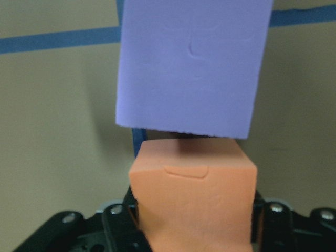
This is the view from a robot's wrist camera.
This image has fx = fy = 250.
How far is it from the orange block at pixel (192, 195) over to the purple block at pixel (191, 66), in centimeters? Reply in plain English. 5.9 cm or so.
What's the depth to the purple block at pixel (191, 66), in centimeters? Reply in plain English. 10.0 cm from the camera.
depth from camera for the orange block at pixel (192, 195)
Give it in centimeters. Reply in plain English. Maybe 11.5 cm.
